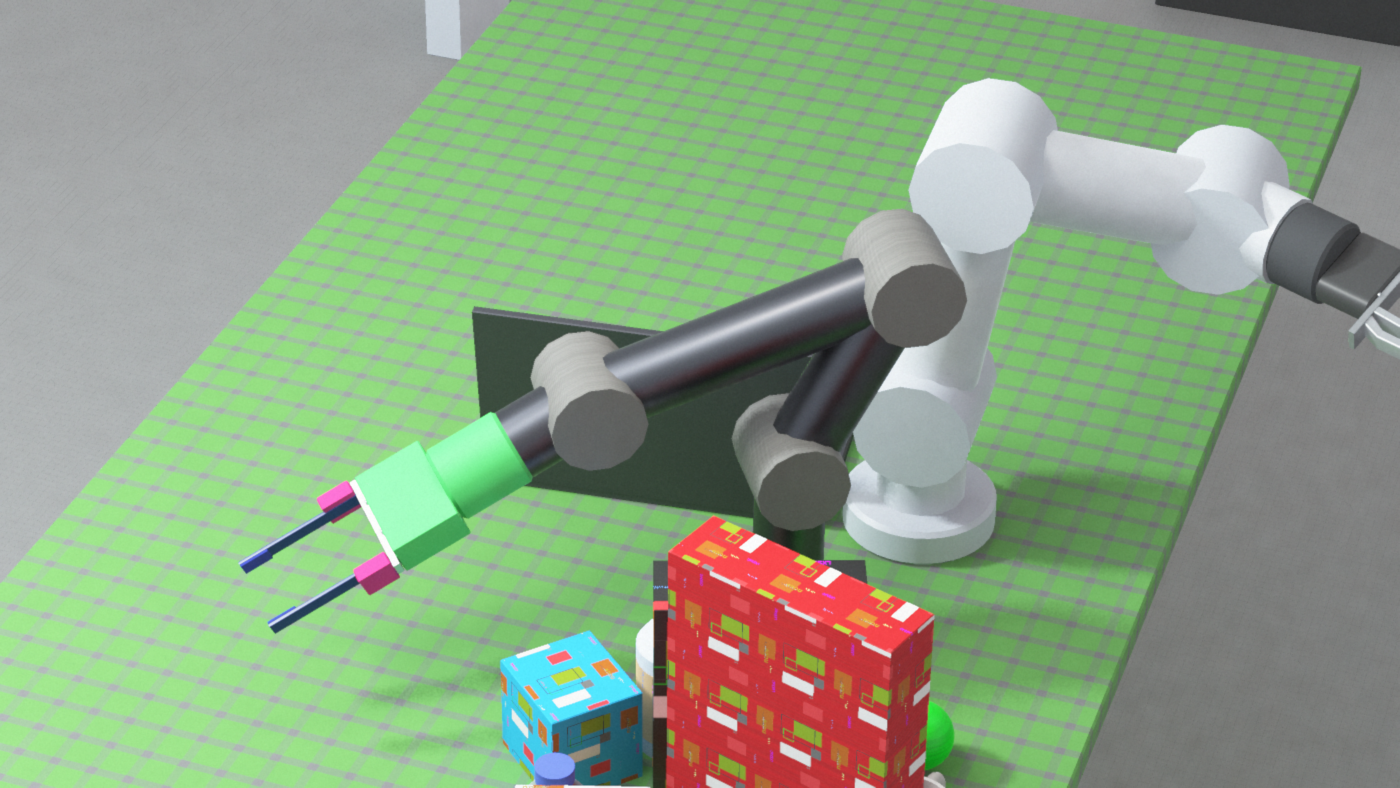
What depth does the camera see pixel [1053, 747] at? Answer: 8.9 feet
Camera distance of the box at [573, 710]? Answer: 8.5 feet
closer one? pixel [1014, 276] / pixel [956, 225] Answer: pixel [956, 225]
